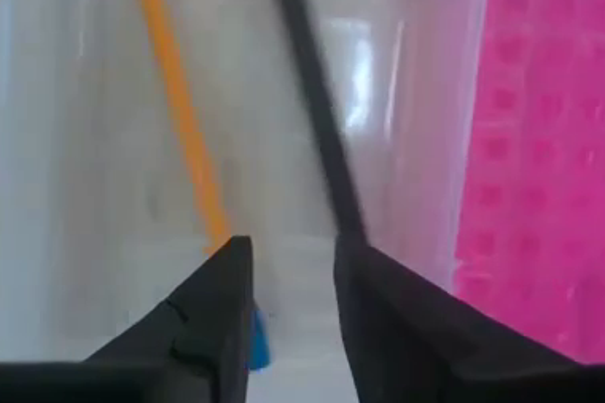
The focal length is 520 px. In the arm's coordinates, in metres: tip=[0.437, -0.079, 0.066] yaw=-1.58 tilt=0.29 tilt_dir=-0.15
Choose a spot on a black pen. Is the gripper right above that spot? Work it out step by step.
Black pen: pixel (309, 101)
Going straight down, the gripper lands at: (267, 205)
Error right in the image ≈ 0.014 m
Error up in the image ≈ 0.036 m
Image right, in the arm's axes = (cos(yaw), sin(yaw)) = (cos(-1.58), sin(-1.58)) = (-0.009, -1.000)
Image up, in the arm's axes = (-sin(yaw), cos(yaw)) = (1.000, -0.009)
Move = error right × image right + error up × image up = 0.014 × (-0.009, -1.000) + 0.036 × (1.000, -0.009) = (0.036, -0.014) m
Target = tip + move = (0.437, -0.079) + (0.036, -0.014) = (0.473, -0.093) m
Distance to move = √(0.036² + (-0.014)²) = 0.039 m
Lined up (within 0.02 m)? 0.039 ≥ 0.02, so no
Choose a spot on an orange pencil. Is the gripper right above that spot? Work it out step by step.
Orange pencil: pixel (167, 67)
Going straight down, the gripper lands at: (267, 205)
Error right in the image ≈ -0.033 m
Error up in the image ≈ 0.048 m
Image right, in the arm's axes = (cos(yaw), sin(yaw)) = (cos(-1.58), sin(-1.58)) = (-0.009, -1.000)
Image up, in the arm's axes = (-sin(yaw), cos(yaw)) = (1.000, -0.009)
Move = error right × image right + error up × image up = -0.033 × (-0.009, -1.000) + 0.048 × (1.000, -0.009) = (0.048, 0.033) m
Target = tip + move = (0.437, -0.079) + (0.048, 0.033) = (0.485, -0.046) m
Distance to move = √(0.048² + 0.033²) = 0.058 m
Lined up (within 0.02 m)? 0.058 ≥ 0.02, so no
